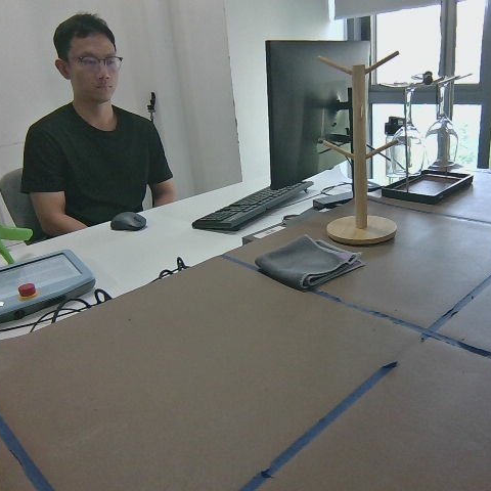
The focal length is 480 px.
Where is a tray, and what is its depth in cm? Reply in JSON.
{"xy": [429, 186], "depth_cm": 111.6}
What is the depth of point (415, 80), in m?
1.011
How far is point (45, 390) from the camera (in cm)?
50.9
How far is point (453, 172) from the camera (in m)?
1.192
